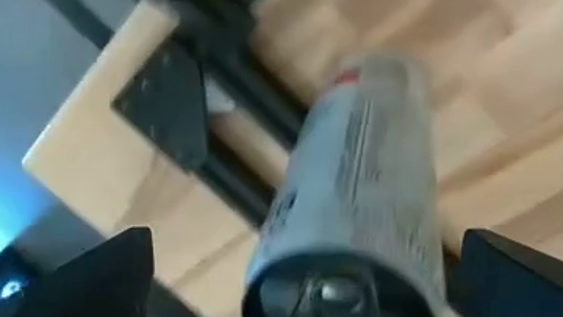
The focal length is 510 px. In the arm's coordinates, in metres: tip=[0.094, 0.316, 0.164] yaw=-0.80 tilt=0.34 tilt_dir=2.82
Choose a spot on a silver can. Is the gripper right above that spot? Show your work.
Silver can: at (362, 219)
Spot straight below the gripper: (375, 77)
Gap right in the image ≈ 0.008 m, after correcting for the viewing angle (in raw pixels, the point is left of the landing spot)
Gap up in the image ≈ -0.012 m
Image right, in the arm's axes = (cos(yaw), sin(yaw)) = (cos(-0.80), sin(-0.80)) = (0.697, -0.717)
Image up, in the arm's axes = (-sin(yaw), cos(yaw)) = (0.717, 0.697)
Move = gap right × image right + gap up × image up = 0.008 × (0.697, -0.717) + (-0.012) × (0.717, 0.697) = (-0.003, -0.014) m
Target = tip + move = (0.094, 0.316) + (-0.003, -0.014) = (0.091, 0.302) m
Length of the move = √((-0.003)² + (-0.014)²) = 0.014 m
Lined up (within 0.02 m)? 0.014 < 0.02, so yes
